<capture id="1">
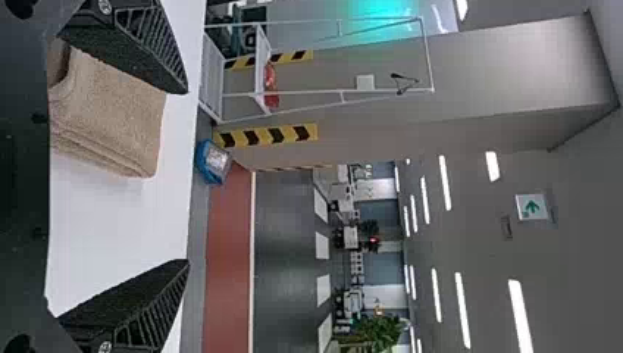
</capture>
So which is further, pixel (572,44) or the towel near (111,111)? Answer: pixel (572,44)
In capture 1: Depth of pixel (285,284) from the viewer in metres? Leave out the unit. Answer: 4.32
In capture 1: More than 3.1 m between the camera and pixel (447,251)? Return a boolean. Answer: true
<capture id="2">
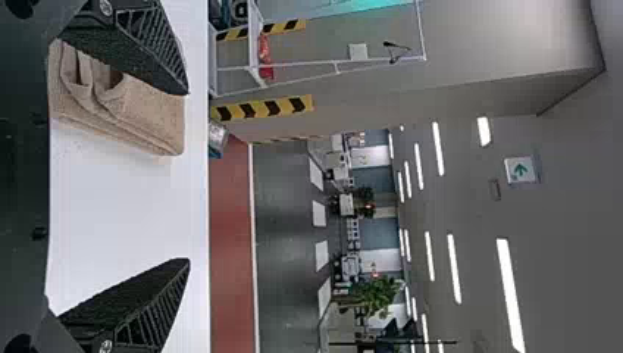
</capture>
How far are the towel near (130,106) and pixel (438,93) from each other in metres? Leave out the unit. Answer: 2.23
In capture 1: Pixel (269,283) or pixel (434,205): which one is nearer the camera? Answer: pixel (269,283)
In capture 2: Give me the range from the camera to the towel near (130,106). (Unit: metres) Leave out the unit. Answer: 0.38
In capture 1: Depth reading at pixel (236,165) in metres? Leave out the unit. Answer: 2.97
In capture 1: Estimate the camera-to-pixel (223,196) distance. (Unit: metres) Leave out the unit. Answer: 2.67
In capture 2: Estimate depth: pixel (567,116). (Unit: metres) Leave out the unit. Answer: 2.41
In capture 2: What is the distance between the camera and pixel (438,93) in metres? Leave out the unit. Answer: 2.26
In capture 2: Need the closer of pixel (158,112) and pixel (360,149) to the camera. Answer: pixel (158,112)
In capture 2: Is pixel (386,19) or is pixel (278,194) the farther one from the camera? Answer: pixel (278,194)
